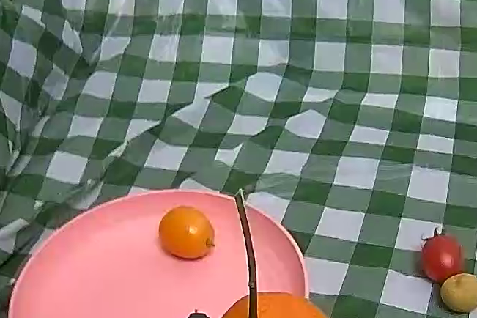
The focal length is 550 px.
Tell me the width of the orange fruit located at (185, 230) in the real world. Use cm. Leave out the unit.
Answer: 4.1
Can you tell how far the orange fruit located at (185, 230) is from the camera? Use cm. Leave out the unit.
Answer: 38.2
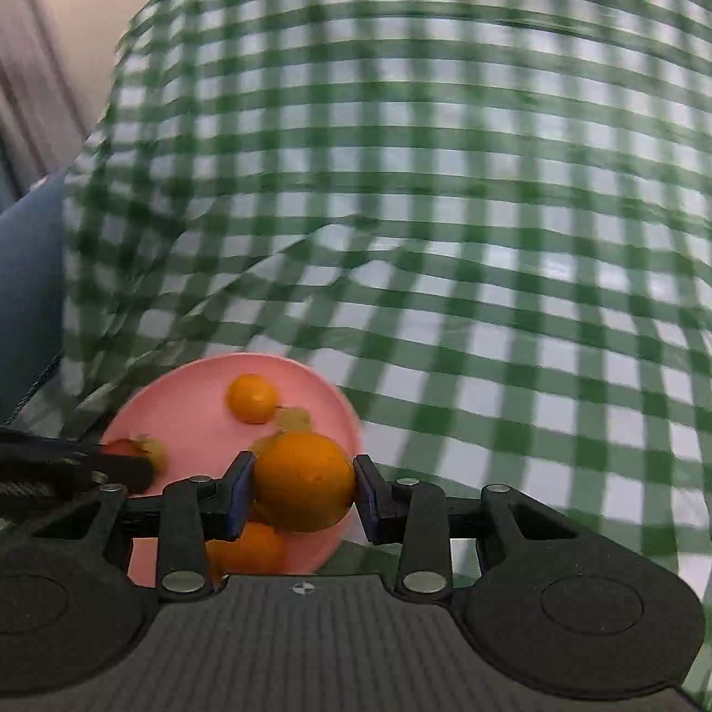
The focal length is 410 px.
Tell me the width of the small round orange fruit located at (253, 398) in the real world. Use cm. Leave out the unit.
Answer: 3.9
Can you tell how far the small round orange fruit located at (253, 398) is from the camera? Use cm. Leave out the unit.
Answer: 29.5
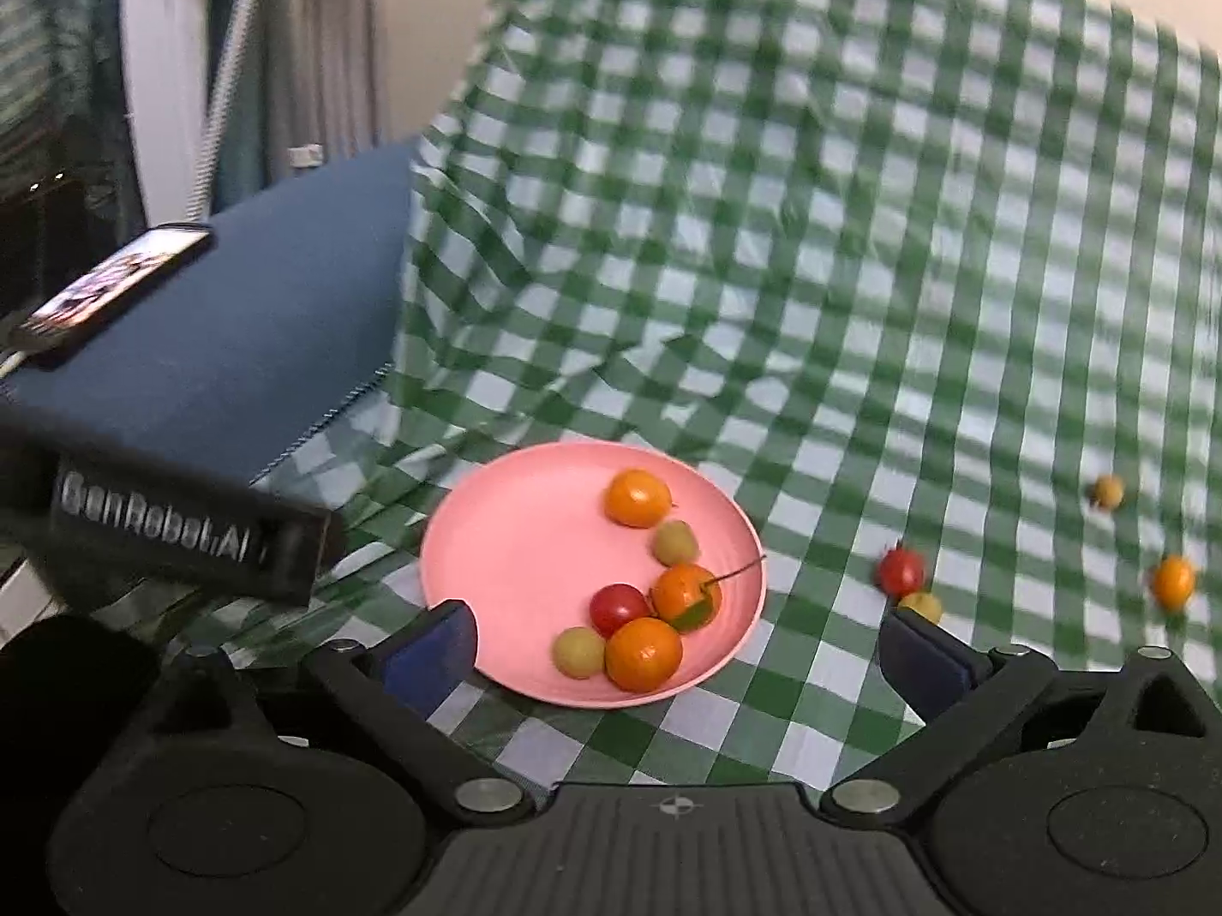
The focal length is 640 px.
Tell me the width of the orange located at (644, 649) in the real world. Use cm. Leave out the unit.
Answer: 3.9
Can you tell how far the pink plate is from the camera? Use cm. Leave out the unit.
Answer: 38.7
